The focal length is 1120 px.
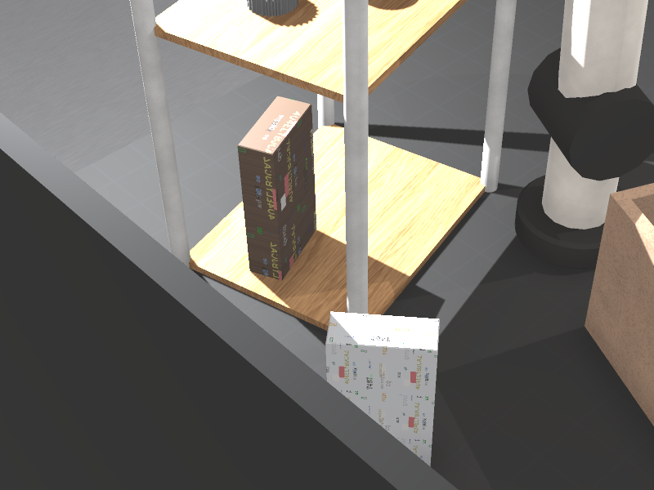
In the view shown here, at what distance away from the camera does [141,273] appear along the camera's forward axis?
2.055 feet

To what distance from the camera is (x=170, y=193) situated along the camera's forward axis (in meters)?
1.100

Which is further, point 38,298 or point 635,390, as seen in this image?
point 635,390

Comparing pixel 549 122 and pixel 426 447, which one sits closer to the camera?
pixel 426 447

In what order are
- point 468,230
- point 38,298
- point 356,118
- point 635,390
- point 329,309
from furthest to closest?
1. point 468,230
2. point 329,309
3. point 635,390
4. point 356,118
5. point 38,298

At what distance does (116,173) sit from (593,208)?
21.15 inches

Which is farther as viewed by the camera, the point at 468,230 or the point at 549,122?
the point at 468,230

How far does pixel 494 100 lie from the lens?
3.830 ft

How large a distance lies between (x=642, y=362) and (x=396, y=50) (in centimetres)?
35.4

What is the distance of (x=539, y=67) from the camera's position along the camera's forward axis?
1104mm

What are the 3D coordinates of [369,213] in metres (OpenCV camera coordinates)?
(0.046, -0.034, 1.218)

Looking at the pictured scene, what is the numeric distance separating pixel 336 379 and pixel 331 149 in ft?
1.491

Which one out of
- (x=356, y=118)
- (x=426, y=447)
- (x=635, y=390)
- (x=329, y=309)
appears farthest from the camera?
(x=329, y=309)

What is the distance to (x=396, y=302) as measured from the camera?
113.0cm

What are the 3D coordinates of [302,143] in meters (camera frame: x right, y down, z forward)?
(-0.024, -0.099, 1.094)

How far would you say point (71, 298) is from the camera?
746mm

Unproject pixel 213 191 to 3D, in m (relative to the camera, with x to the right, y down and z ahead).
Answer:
(-0.127, -0.060, 1.264)

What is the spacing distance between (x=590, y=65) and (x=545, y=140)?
0.302 meters

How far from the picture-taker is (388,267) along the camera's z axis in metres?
1.156

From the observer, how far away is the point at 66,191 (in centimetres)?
67.4

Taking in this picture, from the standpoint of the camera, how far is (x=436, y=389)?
1047 millimetres

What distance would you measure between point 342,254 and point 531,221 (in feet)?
0.654

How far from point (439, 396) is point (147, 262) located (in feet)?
1.572
